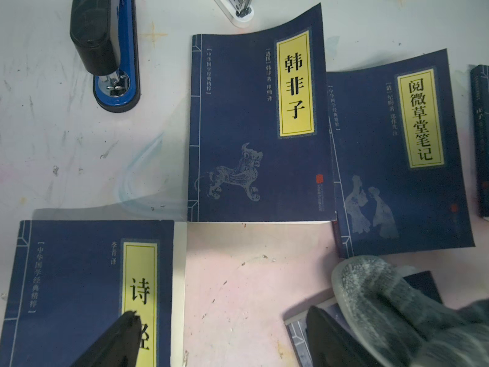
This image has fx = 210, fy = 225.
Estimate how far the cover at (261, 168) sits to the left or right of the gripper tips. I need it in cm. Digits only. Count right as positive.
3.5
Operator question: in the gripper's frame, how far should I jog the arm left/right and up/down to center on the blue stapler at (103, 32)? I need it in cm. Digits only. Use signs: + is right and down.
[-8.4, -11.8]
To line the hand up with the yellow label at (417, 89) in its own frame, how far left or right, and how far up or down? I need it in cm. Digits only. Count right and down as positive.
[20.0, -8.3]
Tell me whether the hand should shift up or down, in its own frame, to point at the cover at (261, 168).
up
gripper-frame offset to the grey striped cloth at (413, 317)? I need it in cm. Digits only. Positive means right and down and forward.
[14.2, 5.7, 3.6]
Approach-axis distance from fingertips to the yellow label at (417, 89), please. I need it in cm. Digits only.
17.4
